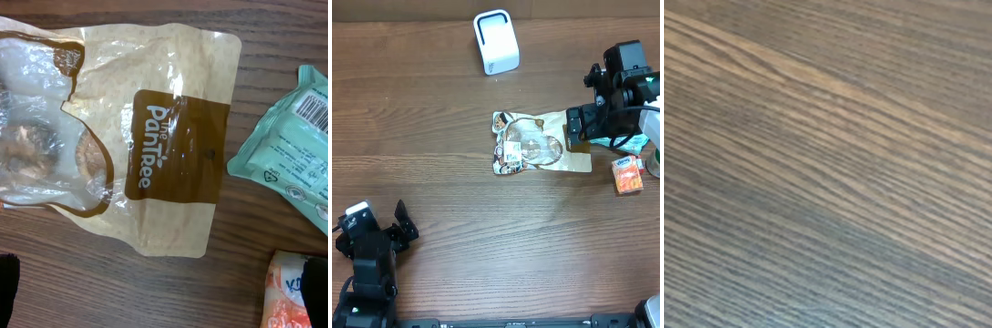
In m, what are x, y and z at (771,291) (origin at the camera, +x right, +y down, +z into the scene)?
(-0.018, 0.041, 0.163)

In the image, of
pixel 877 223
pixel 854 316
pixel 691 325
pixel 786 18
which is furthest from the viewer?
pixel 786 18

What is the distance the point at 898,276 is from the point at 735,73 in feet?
0.338

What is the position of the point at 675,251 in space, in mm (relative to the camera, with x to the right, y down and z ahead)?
(-49, 28, 160)

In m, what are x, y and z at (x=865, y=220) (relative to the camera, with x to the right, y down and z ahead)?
(0.012, 0.020, 0.191)

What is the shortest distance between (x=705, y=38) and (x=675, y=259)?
0.105 metres

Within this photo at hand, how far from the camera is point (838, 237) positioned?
0.601ft

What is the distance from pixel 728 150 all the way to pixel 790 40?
2.79 inches

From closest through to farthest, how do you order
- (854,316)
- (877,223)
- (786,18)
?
(854,316) → (877,223) → (786,18)

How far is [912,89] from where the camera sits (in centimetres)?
24.1

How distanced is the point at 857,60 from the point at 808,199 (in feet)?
0.266

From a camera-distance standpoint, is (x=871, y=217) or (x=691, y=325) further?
(x=871, y=217)

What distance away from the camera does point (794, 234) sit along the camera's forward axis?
7.01 inches

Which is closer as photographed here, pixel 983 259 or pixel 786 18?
pixel 983 259

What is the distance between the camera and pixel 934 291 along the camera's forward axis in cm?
18.4

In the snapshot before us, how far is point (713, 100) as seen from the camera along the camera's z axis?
201mm

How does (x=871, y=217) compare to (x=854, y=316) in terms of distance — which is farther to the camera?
(x=871, y=217)

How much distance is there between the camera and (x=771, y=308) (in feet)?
0.526

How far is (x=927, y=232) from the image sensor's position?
0.197m

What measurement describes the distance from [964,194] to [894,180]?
0.028 meters

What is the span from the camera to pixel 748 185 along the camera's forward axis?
183 mm

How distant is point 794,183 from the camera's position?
0.190 m

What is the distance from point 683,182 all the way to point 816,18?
11.4 cm
